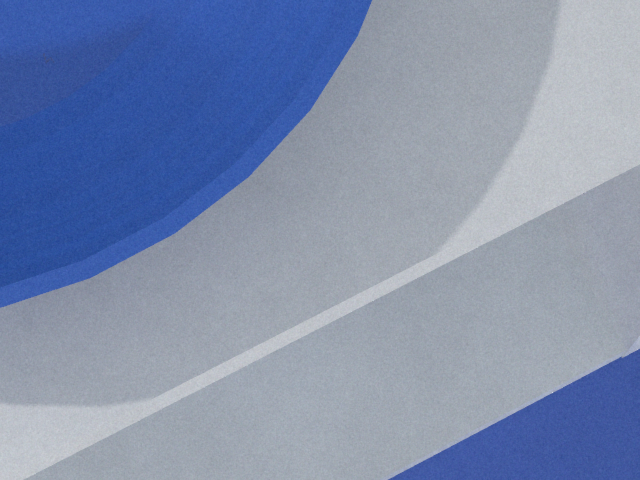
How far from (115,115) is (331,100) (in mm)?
37

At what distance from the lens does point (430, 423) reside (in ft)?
1.780

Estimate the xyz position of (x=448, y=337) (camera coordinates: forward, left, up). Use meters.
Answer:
(0.550, -0.040, -0.031)

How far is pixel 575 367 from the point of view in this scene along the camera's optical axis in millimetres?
547

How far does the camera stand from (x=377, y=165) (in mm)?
291

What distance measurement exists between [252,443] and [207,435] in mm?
14

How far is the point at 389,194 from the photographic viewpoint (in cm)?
29.0

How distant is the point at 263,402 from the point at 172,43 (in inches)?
10.58

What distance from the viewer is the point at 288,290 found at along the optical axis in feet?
0.935

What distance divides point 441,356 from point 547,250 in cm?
4.9

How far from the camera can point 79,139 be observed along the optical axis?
0.283 meters

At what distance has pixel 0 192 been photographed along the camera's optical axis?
10.95 inches

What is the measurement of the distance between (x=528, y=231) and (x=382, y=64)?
0.888 feet

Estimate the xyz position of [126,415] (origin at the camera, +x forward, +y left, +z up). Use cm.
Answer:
(28.2, 3.1, -2.8)

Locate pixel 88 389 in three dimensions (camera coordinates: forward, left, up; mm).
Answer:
(281, 37, -24)

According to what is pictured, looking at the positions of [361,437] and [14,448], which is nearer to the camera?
[14,448]

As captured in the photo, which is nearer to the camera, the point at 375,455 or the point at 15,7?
the point at 15,7

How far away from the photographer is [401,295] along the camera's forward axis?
21.80 inches

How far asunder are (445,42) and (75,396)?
0.085 metres

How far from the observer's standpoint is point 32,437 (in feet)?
0.914
